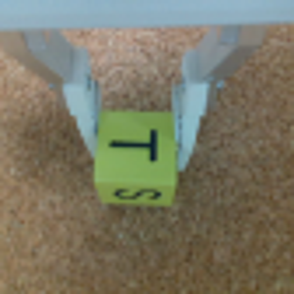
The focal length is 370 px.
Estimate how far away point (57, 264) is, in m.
0.17
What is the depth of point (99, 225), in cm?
17.7
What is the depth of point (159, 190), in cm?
15.2
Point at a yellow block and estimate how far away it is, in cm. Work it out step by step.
Pixel: (134, 162)
Edge pixels: (96, 159), (173, 159)
Span in pixels = 173 − 96 = 77 px
Real span ≈ 3.1 cm
Depth = focal length × real span ÷ span in pixels = 370 × 3.1 ÷ 77 = 14.9 cm
